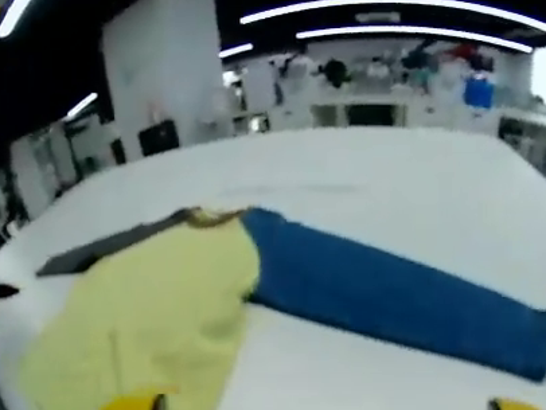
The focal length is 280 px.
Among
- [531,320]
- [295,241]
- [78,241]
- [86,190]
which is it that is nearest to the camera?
[531,320]

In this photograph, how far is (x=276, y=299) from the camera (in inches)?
10.62

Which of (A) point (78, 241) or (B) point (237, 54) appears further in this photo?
(B) point (237, 54)

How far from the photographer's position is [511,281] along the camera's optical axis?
8.44 inches

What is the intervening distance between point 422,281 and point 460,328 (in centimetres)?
7.3

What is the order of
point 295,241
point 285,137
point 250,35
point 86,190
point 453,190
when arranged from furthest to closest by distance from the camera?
point 250,35, point 86,190, point 285,137, point 453,190, point 295,241

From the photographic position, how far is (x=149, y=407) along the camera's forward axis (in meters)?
0.073

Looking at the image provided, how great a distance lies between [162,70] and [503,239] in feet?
10.133

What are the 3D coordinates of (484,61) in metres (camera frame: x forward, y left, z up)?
(3.507, -3.455, 2.864)

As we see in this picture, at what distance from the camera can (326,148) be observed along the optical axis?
77.4cm

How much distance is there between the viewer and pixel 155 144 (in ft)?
8.659

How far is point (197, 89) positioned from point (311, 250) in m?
3.025

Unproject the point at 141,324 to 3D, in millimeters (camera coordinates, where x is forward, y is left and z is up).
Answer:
(270, 151, -122)

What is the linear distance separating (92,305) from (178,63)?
2943 mm

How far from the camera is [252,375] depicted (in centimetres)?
19.1

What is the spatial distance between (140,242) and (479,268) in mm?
498

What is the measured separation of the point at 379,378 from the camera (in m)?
0.161

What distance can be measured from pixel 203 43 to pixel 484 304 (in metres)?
3.545

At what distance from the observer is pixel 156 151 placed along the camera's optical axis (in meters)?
2.662

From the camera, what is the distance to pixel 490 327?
170mm

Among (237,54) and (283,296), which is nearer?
(283,296)

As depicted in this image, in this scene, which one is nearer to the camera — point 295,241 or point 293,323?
point 293,323

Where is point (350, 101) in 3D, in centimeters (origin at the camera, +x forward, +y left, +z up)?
(230.5, -63.0, 93.5)
